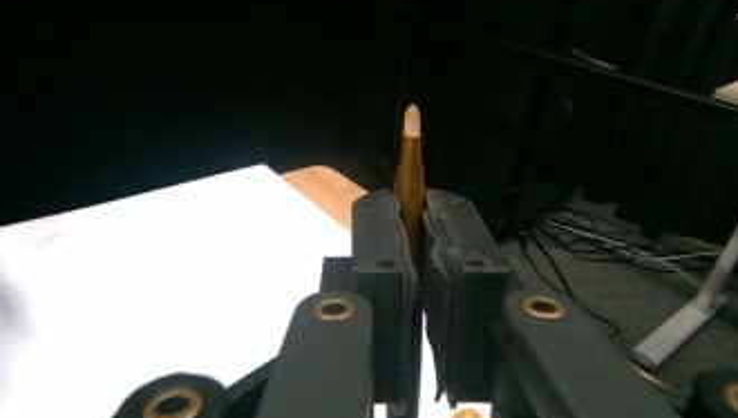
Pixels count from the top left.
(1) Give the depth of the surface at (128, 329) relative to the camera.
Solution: About 38.9cm.
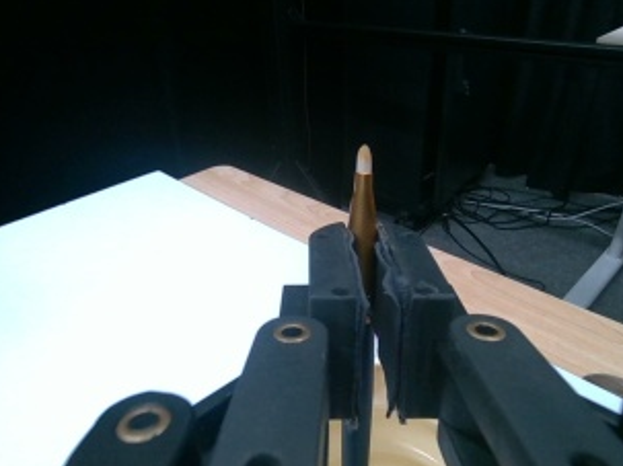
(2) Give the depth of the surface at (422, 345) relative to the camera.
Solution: About 7.5cm.
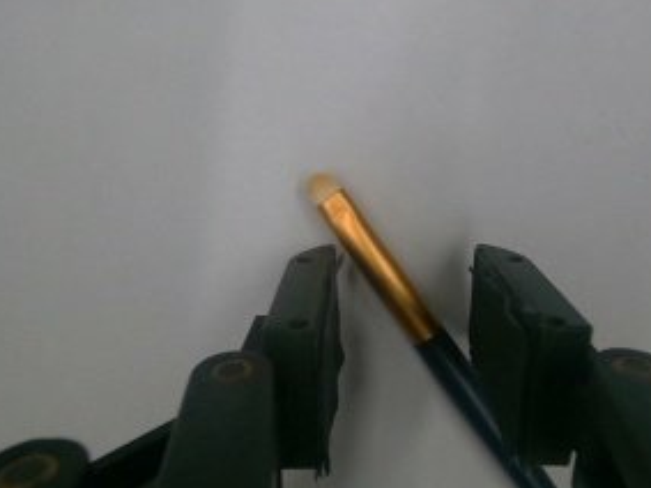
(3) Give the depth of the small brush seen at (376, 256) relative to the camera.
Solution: About 10.1cm.
